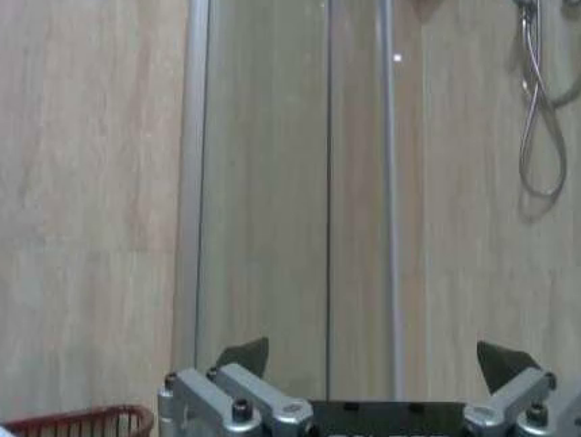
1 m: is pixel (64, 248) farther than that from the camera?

no

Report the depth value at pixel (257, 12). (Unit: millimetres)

Around 803 mm.

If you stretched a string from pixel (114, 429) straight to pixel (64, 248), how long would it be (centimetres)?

23.5 cm

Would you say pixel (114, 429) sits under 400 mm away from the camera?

no

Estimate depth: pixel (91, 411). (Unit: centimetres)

Somewhere near 74.7 cm.

